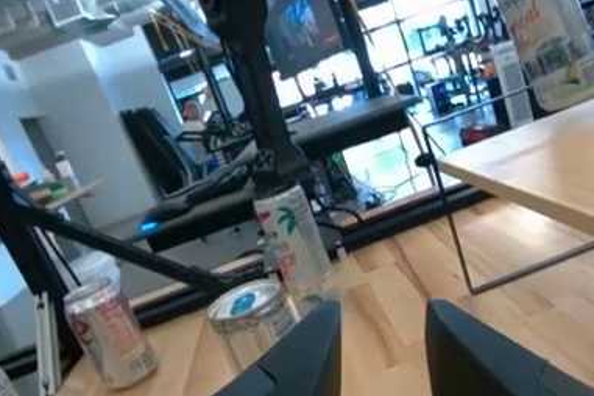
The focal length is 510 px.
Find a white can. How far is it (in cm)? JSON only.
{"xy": [565, 72], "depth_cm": 41.9}
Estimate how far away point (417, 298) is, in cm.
55.6
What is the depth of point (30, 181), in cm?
294.8
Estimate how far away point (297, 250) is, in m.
0.658
